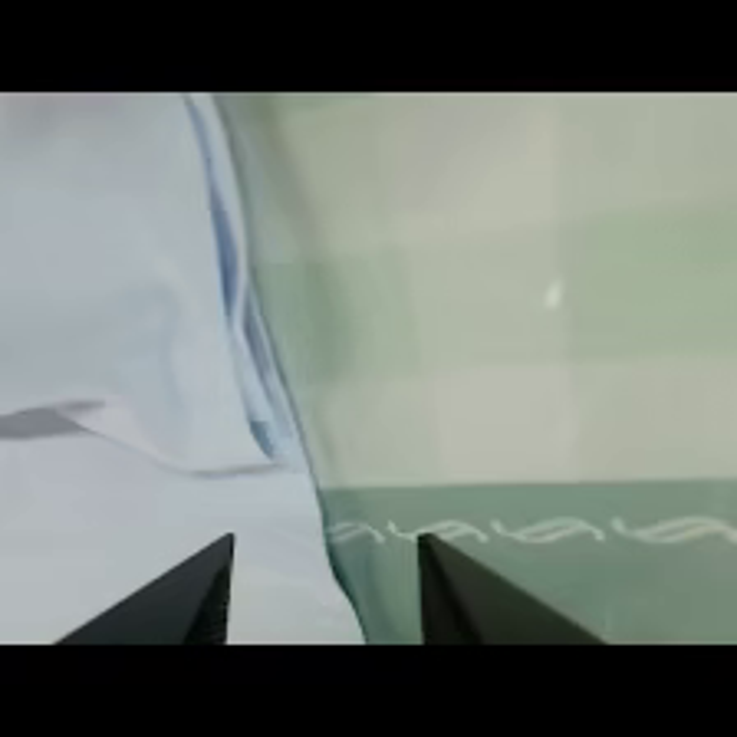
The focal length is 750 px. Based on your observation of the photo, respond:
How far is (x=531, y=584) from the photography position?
0.270 m

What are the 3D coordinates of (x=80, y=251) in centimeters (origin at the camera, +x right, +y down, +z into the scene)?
(-8.2, -5.4, 25.7)

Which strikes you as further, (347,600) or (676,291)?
(347,600)

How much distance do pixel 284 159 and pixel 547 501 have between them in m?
0.138

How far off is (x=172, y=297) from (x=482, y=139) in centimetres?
11.4

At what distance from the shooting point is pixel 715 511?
232 mm

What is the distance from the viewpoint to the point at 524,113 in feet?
0.620

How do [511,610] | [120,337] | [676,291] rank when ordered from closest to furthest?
[511,610] → [676,291] → [120,337]

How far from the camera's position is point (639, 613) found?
26.2 centimetres

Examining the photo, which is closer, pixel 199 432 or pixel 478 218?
pixel 478 218

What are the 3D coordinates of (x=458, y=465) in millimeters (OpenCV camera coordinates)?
(47, 19, 254)

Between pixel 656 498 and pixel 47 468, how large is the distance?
0.782 ft

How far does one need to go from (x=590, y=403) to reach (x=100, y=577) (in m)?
0.236

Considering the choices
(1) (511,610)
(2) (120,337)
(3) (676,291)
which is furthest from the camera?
(2) (120,337)

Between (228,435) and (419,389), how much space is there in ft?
0.254

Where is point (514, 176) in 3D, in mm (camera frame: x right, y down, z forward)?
(51, -61, 198)

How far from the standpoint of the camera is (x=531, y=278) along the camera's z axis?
0.695 feet

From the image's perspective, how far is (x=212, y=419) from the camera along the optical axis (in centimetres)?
27.9

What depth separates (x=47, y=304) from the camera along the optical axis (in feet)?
0.902

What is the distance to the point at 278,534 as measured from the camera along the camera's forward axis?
0.299 m

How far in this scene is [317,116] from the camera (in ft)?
0.677

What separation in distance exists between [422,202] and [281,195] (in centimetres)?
4.2

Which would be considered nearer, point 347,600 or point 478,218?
point 478,218
